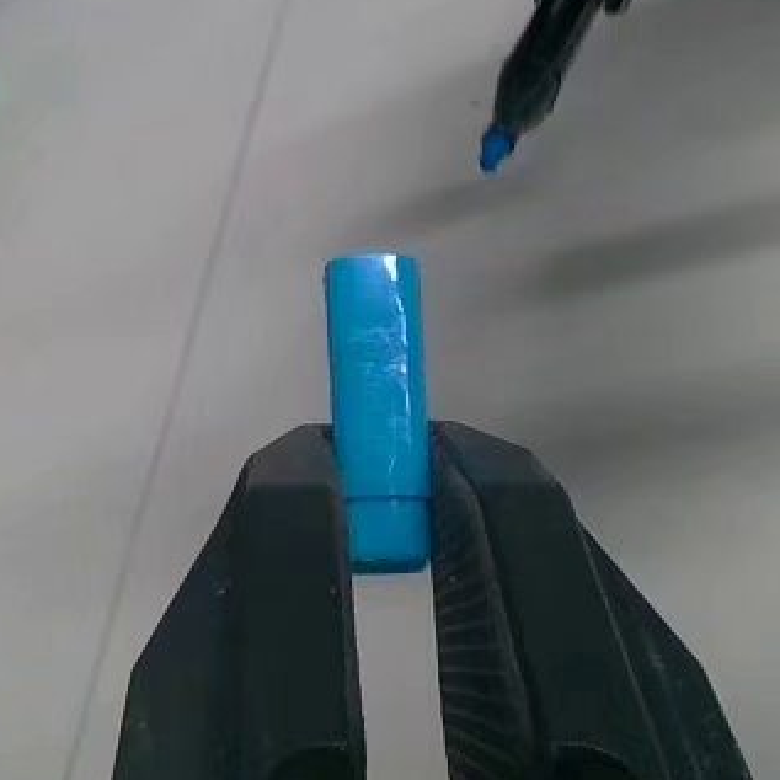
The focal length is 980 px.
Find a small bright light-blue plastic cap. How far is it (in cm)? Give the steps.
Location: (377, 404)
Edge pixels: (371, 254), (387, 571)
Size in the image = √((387 − 371)² + (571 − 254)²) = 317 px
Real size ≈ 3.3 cm
Depth = focal length × real size / size in the image = 980 × 3.3 / 317 = 10.2 cm
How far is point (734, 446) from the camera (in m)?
0.178
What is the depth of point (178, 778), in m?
0.060
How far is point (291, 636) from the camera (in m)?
0.066
